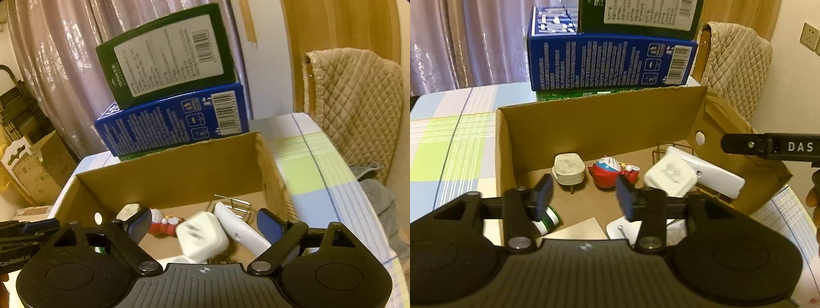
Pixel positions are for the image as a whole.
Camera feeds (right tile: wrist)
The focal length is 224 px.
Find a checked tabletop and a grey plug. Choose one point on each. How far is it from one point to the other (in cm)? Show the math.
Checked tabletop: at (441, 143), depth ≈ 36.4 cm
Grey plug: at (567, 170), depth ≈ 29.9 cm
Offset across the image ≈ 25.3 cm
Depth offset = 36.4 - 29.9 = 6.5 cm
Distance = sqrt(offset across the image^2 + depth offset^2) = sqrt(25.3^2 + 6.5^2) = 26.1 cm
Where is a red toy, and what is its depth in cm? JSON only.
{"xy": [610, 172], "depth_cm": 30.3}
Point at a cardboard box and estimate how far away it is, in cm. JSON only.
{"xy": [606, 120], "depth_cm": 31.4}
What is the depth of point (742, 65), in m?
0.608
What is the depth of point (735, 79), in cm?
63.5
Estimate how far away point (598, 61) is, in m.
0.325
